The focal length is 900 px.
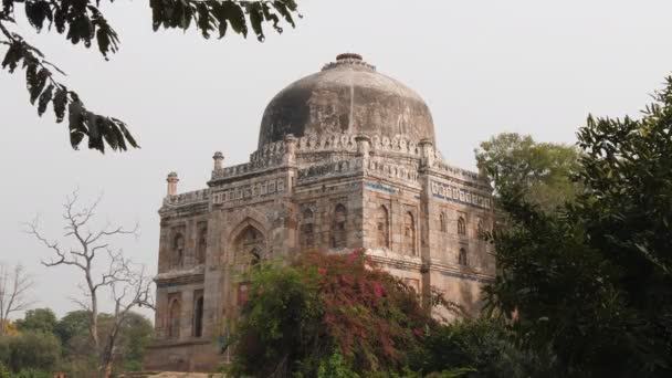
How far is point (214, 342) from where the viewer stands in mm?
23578

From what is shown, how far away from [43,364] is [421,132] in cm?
2086

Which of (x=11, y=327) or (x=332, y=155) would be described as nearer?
(x=332, y=155)

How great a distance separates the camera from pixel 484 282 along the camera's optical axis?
981 inches

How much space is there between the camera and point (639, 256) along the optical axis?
799 cm

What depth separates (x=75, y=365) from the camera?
3719 centimetres

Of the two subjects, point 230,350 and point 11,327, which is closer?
point 230,350

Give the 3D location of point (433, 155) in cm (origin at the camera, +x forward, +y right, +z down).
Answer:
(2509, 273, -94)

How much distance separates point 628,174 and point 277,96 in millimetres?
19745

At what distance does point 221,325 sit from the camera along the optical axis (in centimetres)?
2359

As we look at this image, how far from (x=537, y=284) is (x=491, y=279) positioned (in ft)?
58.2

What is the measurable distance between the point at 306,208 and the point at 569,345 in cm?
1628

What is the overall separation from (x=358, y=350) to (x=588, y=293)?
9.58 metres

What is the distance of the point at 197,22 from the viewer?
147 inches

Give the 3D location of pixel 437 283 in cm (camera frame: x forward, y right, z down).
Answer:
(2348, 265, 247)

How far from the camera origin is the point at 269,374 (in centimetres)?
1708

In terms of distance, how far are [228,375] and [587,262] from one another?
1157cm

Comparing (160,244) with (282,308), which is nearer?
(282,308)

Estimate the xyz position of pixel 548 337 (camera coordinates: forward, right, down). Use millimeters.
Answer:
(7508, 1780, 1244)

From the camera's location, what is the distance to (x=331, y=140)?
2519 centimetres

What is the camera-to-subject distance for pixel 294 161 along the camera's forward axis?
24.2 metres

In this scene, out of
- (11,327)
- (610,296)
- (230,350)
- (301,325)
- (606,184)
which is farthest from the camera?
(11,327)

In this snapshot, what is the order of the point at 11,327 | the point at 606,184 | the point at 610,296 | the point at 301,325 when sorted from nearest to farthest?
the point at 610,296 → the point at 606,184 → the point at 301,325 → the point at 11,327
